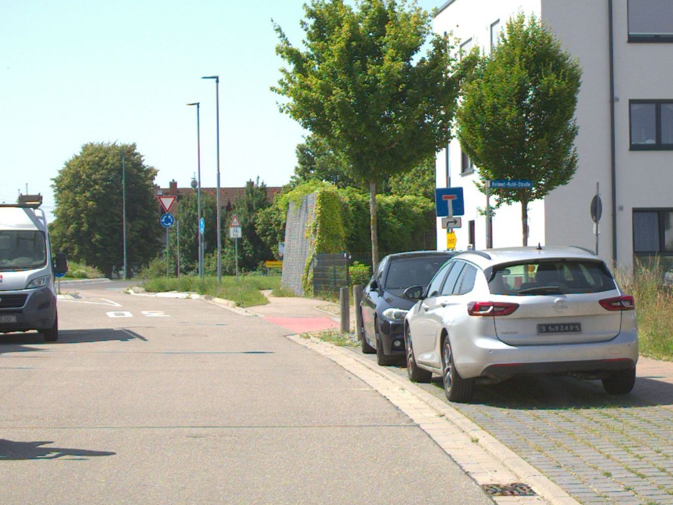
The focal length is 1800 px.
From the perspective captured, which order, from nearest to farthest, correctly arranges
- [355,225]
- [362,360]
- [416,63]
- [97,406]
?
[97,406], [362,360], [416,63], [355,225]

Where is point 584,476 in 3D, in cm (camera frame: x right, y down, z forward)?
(166, 150, 1202)

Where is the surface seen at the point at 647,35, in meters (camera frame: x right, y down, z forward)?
(8.23, -5.69, 47.41)

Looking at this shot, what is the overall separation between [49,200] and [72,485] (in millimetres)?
21107

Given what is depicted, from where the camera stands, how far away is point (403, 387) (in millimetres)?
20104

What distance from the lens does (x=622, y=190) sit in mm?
47129

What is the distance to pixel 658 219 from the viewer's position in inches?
1870

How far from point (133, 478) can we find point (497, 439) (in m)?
3.46

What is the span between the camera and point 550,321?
16.6 meters

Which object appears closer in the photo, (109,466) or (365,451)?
(109,466)

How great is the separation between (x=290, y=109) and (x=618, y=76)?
18.9m

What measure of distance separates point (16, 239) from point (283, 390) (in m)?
14.3

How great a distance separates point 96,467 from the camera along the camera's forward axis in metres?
12.8

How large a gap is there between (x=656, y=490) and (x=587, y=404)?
18.9 ft

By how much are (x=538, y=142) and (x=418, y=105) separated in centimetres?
868

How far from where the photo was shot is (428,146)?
100 feet

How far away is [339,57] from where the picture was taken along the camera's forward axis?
30.5 m

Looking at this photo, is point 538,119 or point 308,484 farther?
point 538,119

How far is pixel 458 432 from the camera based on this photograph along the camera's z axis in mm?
15270

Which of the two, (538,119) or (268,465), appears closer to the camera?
(268,465)

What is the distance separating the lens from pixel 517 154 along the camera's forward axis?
3759cm

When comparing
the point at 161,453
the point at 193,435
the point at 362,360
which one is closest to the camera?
the point at 161,453

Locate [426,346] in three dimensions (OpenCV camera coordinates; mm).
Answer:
(1018, 1050, 20264)
